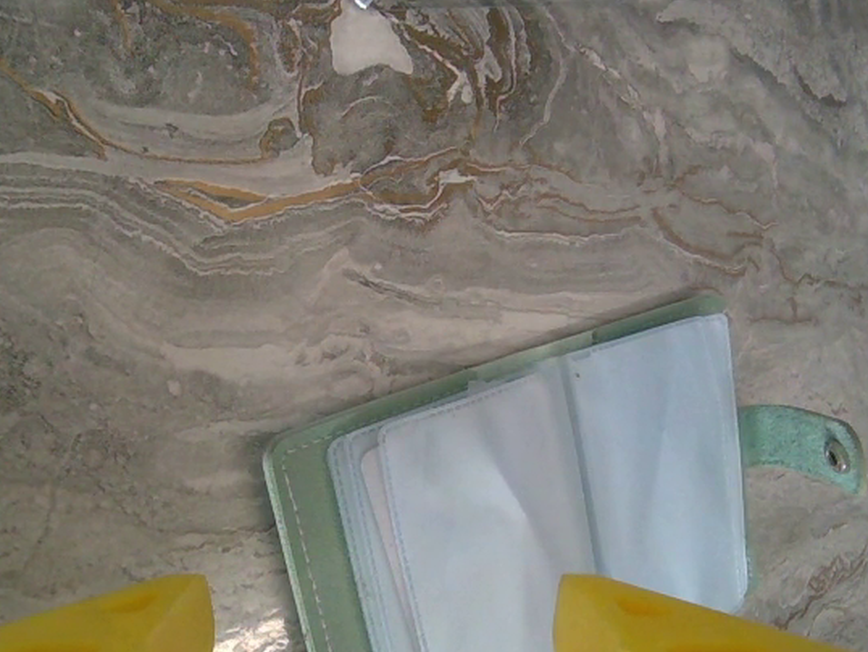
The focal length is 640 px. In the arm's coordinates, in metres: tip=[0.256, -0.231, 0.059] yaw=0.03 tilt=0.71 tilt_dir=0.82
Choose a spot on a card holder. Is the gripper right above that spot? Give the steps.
Card holder: at (310, 551)
Where the gripper would land: (268, 545)
Offset right in the image ≈ 0.009 m
Offset up in the image ≈ -0.001 m
Image right, in the arm's axes = (cos(yaw), sin(yaw)) = (cos(0.03), sin(0.03)) = (1.000, 0.030)
Image up, in the arm's axes = (-sin(yaw), cos(yaw)) = (-0.030, 1.000)
Move = offset right × image right + offset up × image up = 0.009 × (1.000, 0.030) + (-0.001) × (-0.030, 1.000) = (0.009, -0.001) m
New position = tip + move = (0.256, -0.231) + (0.009, -0.001) = (0.265, -0.232) m
Length of the move = √(0.009² + (-0.001)²) = 0.009 m
Lined up (within 0.02 m)? 0.009 < 0.02, so yes
